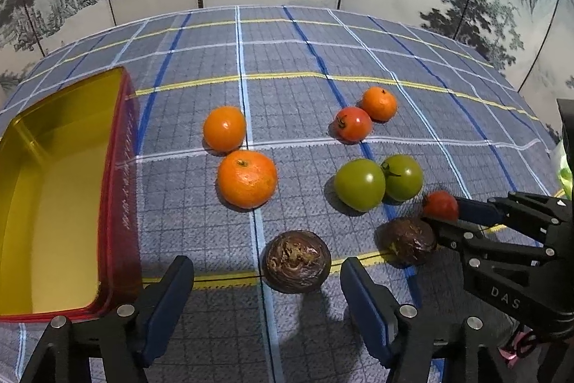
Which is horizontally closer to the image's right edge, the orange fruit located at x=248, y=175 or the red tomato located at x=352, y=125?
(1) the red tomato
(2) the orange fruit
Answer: 1
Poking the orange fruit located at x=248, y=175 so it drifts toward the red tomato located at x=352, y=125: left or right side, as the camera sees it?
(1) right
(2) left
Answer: 2
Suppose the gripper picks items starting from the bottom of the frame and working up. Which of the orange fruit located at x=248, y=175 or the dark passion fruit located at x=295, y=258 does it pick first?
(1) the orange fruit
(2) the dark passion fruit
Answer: 2
